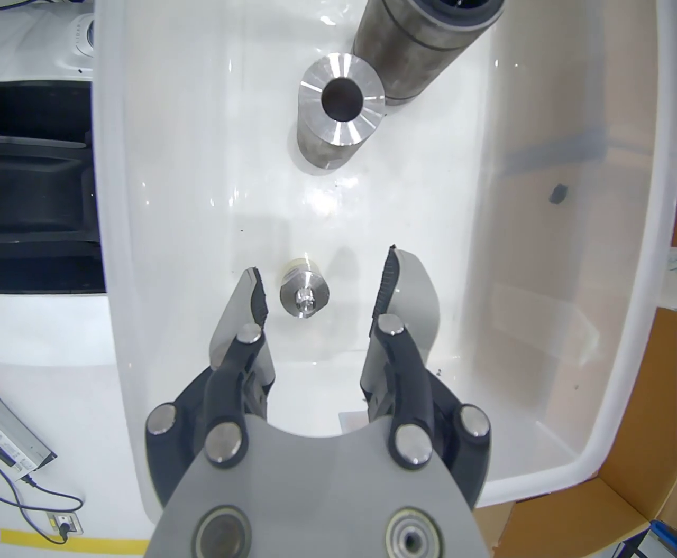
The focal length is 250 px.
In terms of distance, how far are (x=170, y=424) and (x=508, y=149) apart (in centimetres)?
21.2

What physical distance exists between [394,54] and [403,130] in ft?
0.177

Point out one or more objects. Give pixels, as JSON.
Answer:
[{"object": "small silver stud", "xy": [302, 296]}]

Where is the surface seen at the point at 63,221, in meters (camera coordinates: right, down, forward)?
(-0.458, -0.075, 0.409)

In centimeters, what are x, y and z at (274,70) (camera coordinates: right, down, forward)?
(-3.2, -11.5, 14.4)

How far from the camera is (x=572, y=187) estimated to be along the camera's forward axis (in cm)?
11.4

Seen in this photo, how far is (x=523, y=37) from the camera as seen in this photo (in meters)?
0.133

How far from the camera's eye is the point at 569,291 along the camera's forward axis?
0.116m

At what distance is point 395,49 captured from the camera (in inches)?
4.20

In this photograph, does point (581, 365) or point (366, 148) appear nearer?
point (581, 365)

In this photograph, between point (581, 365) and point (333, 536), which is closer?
point (333, 536)

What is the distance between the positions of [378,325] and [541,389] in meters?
0.118

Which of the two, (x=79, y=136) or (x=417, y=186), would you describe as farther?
(x=79, y=136)

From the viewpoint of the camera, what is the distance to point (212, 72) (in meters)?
0.137

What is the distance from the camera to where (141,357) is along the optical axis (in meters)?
0.075

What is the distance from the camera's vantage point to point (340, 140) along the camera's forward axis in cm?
10.9

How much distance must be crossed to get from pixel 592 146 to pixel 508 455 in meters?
0.154

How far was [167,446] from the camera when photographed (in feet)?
0.199
